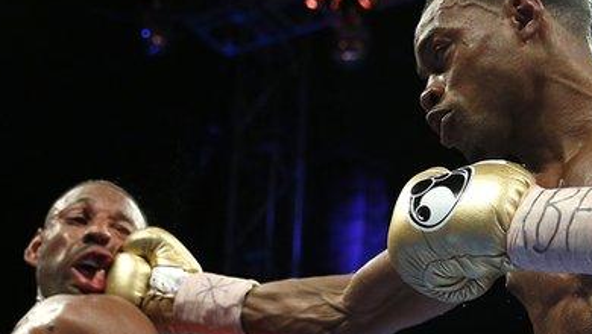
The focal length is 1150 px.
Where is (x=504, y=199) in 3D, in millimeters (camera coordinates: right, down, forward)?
(317, 49, 1741)

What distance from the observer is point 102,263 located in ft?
11.0

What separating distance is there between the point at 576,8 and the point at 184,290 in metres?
1.14

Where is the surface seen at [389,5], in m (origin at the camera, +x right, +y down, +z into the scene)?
(0.51, -0.88, 6.32)

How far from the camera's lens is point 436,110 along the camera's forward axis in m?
2.18

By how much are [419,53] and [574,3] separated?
344 mm

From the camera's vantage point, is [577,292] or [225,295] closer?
[577,292]

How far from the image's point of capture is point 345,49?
639cm

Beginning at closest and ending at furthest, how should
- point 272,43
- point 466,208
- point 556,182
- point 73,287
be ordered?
1. point 466,208
2. point 556,182
3. point 73,287
4. point 272,43

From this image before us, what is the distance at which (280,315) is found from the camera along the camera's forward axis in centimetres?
272

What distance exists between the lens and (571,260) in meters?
1.64

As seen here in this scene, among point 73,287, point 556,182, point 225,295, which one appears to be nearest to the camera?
point 556,182

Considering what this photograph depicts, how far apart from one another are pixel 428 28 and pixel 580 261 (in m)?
0.76

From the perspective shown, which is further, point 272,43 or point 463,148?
point 272,43

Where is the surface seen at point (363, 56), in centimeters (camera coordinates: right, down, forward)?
(37, -61, 637)

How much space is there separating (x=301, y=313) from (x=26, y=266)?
429cm

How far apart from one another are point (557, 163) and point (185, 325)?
1067mm

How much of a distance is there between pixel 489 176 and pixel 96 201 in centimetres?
191

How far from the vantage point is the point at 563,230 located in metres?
1.64

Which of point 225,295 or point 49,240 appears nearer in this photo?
point 225,295

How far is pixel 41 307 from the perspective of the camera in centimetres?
287

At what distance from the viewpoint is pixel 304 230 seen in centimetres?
797

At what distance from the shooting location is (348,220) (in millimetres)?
7881
